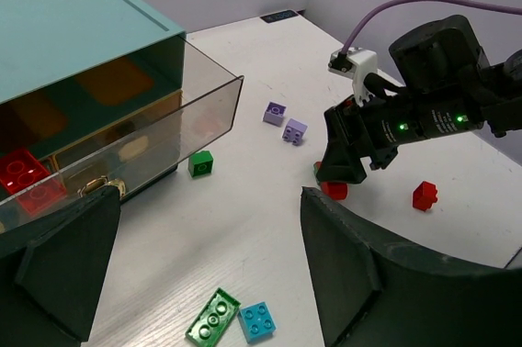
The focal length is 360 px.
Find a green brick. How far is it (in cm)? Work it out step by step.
Location: (210, 324)
Endpoints: (196, 344), (230, 296)
Apparent size = √((230 - 196)² + (344 - 296)²) = 59 px
True size ≈ 6.5 cm
Distance = focal length × true size / apparent size = 360 × 6.5 / 59 = 39.7 cm
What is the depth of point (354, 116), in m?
0.437
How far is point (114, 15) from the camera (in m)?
0.371
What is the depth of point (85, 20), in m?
0.358
